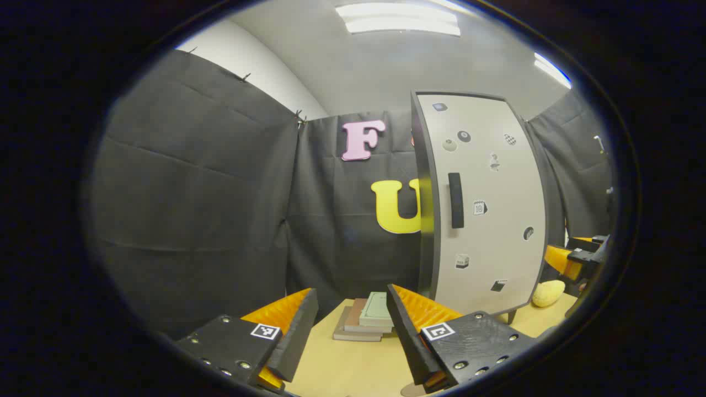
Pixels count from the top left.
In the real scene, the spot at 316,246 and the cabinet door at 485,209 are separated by 89.0 centimeters, point to point.
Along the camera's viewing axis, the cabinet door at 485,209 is 37.6 centimeters out.
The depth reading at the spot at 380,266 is 89.9 centimeters.
